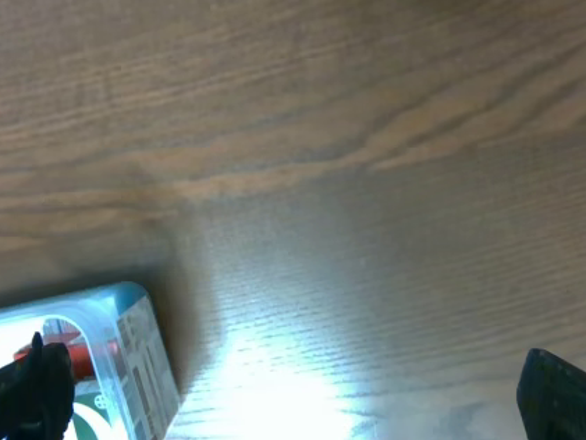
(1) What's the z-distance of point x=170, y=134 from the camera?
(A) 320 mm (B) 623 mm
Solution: (A) 320 mm
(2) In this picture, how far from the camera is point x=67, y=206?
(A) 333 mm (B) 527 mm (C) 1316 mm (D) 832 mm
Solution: (A) 333 mm
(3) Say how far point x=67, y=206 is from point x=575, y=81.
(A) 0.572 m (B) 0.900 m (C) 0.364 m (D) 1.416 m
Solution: (C) 0.364 m
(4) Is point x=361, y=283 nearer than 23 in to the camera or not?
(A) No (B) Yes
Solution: (B) Yes
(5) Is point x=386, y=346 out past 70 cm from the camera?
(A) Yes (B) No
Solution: (B) No
